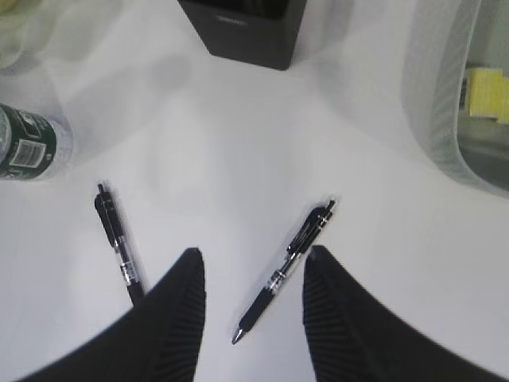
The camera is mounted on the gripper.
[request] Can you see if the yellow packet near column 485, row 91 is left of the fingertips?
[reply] no
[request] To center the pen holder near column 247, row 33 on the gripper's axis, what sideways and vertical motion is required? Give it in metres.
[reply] 0.001 m right, 0.051 m up
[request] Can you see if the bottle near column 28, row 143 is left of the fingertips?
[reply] yes
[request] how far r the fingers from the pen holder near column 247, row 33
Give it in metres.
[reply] ~0.199 m
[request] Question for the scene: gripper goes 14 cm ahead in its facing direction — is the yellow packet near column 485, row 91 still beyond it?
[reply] yes
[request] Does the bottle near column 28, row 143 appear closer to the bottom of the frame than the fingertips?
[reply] no
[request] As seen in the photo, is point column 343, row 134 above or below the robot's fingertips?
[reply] above
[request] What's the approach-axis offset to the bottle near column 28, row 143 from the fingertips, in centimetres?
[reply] ~19.2 cm
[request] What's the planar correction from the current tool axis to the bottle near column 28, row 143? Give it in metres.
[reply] 0.170 m left, 0.030 m down
